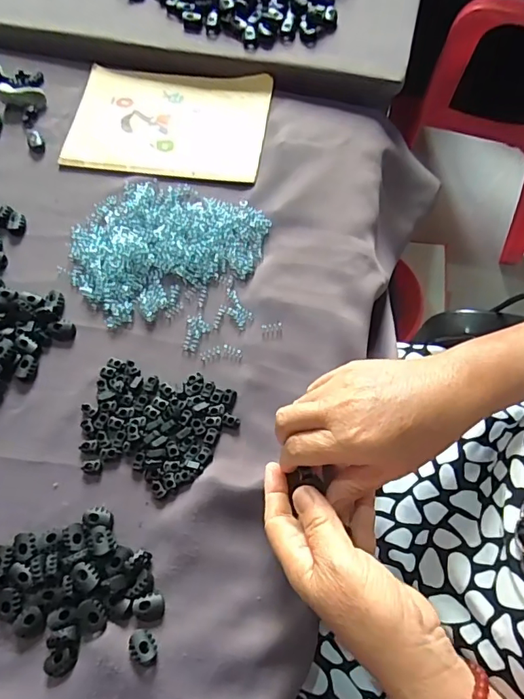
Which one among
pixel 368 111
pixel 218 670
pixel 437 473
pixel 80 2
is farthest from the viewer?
pixel 80 2

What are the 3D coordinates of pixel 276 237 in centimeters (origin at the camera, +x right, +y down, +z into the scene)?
(1.5, -10.6, 49.4)

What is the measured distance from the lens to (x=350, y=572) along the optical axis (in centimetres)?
28.2

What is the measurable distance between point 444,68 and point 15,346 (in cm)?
71.6

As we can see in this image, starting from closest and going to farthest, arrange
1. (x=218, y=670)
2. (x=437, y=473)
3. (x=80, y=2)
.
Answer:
1. (x=218, y=670)
2. (x=437, y=473)
3. (x=80, y=2)

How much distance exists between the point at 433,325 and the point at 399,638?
337 mm

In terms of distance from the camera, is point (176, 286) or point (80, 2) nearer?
point (176, 286)

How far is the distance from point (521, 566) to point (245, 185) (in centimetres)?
42.2

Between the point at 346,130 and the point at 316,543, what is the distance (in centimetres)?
43.9

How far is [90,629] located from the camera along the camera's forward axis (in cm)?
34.0

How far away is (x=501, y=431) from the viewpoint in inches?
14.62

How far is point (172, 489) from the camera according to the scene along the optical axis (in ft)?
1.267

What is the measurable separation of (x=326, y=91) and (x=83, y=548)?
52.5 centimetres

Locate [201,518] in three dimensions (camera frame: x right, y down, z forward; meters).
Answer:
(-0.045, 0.130, 0.367)

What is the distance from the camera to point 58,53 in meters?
0.628

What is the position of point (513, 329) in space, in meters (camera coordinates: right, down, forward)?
(0.185, -0.012, 0.358)

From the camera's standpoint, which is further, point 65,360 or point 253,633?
point 65,360

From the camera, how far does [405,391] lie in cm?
32.2

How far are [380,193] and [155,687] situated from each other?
0.508 m

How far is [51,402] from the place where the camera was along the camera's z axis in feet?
1.409

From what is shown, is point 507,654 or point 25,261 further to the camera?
point 25,261

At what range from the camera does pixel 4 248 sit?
50.0cm

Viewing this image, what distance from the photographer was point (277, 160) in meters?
0.531
